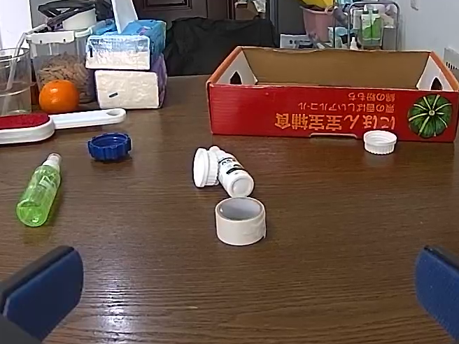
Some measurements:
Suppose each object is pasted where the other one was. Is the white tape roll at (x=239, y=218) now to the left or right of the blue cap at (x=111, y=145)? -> left
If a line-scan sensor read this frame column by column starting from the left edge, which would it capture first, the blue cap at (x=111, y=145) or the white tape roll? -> the blue cap
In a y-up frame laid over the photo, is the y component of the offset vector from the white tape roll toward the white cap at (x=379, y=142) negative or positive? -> positive
